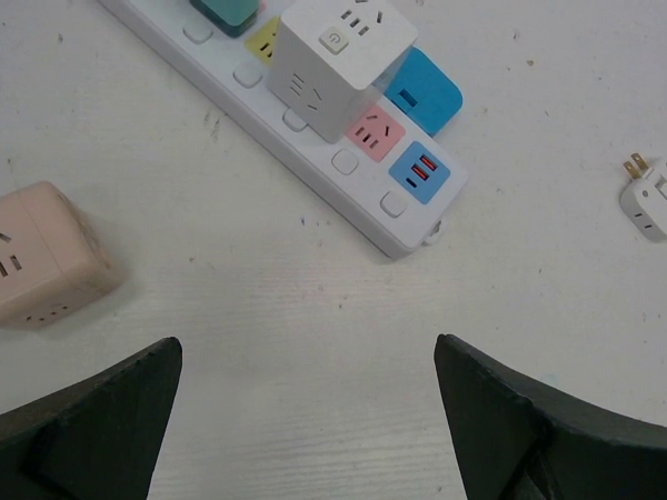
- What direction, left or right, puts the gripper in line with the small white plug at x=650, y=200? Reply in plain English.
- The small white plug at x=650, y=200 is positioned to the gripper's right.
- Quick one: fingertip distance to the teal plug at x=232, y=25? A rough figure will do. Reply in plain English.
- The gap between the jaw tips and the teal plug at x=232, y=25 is about 22 cm.
- Looking at the image, how far left or right of the fingertips is the power strip at x=371, y=191? A rough figure will do. Reply in plain English.
- The arm's lateral step to align the jaws with the power strip at x=371, y=191 is 3 cm to the right.
- Teleop check — nudging the hand 3 cm forward, would it still be short of the beige cube adapter at x=40, y=266?
- yes
- Operator check: the beige cube adapter at x=40, y=266 left or right of TCP? Reply in plain English.
- The lateral correction needed for the beige cube adapter at x=40, y=266 is to the left.
